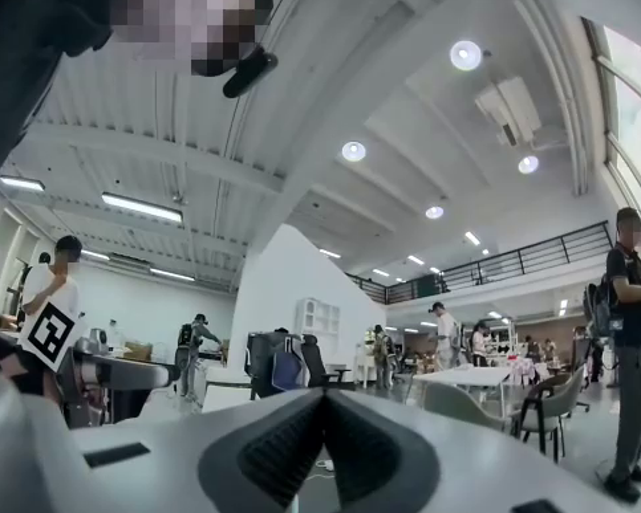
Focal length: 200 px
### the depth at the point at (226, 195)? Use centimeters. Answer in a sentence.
From the viewpoint of this photo, the point at (226, 195) is 245.3 centimeters away.

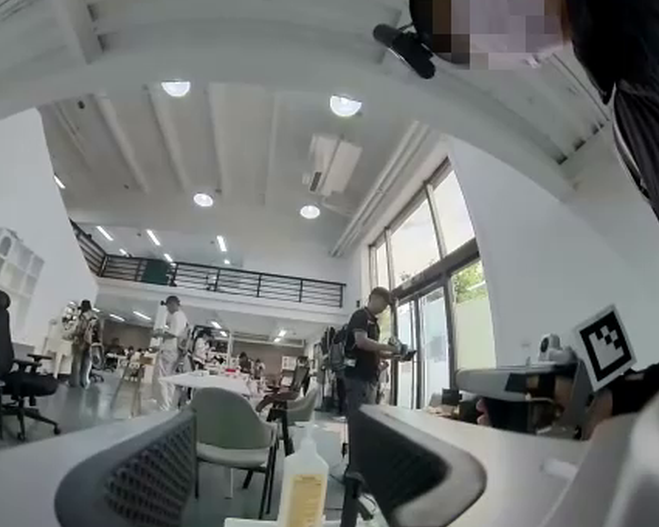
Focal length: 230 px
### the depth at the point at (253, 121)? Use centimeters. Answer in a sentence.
From the viewpoint of this photo, the point at (253, 121) is 502.3 centimeters away.

